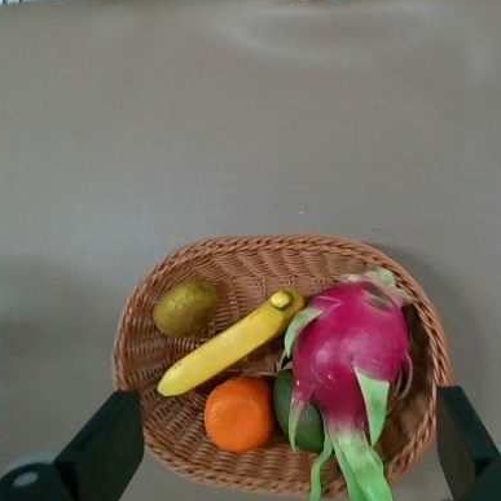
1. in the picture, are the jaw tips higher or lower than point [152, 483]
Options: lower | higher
higher
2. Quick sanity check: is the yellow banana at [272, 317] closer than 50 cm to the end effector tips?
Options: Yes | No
Yes
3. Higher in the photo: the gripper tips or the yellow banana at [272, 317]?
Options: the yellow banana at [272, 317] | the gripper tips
the yellow banana at [272, 317]
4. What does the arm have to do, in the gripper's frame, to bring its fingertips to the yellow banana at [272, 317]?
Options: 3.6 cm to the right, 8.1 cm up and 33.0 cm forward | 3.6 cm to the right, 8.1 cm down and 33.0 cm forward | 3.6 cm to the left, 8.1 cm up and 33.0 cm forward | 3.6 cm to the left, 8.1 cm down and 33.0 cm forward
3.6 cm to the left, 8.1 cm down and 33.0 cm forward
